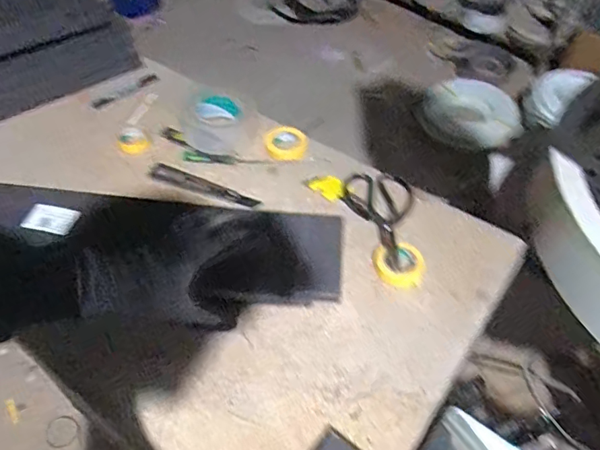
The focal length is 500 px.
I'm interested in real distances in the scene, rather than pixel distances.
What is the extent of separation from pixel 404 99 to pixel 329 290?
5.508 ft

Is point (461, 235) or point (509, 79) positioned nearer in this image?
point (461, 235)

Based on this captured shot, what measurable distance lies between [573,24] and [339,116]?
42.18 inches

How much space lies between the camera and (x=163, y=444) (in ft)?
1.748

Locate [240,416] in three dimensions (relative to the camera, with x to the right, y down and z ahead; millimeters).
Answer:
(-67, 213, 552)

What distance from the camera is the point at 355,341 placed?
0.596 meters

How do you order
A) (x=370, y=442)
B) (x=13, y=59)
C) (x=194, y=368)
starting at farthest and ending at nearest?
(x=13, y=59)
(x=194, y=368)
(x=370, y=442)

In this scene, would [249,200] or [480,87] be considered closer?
[249,200]

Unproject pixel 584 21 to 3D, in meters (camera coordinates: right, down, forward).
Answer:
(1.205, -0.861, 2.106)

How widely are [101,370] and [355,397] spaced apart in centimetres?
27.9

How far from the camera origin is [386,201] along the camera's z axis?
2.421 ft

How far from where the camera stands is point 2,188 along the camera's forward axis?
2.277ft

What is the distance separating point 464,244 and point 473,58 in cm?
201.0

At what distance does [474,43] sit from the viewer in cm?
239.5

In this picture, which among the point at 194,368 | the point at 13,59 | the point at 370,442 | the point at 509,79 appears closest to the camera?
the point at 370,442

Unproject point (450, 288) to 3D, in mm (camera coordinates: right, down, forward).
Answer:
(191, 81, 631)

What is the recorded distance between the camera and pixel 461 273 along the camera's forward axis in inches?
25.45

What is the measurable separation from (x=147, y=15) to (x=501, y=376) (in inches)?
92.24

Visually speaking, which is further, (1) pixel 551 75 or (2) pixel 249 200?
(1) pixel 551 75

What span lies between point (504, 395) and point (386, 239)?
36.90 inches

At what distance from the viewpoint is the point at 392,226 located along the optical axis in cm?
69.4

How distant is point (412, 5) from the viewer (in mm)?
2500

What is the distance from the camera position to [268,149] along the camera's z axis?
801 millimetres
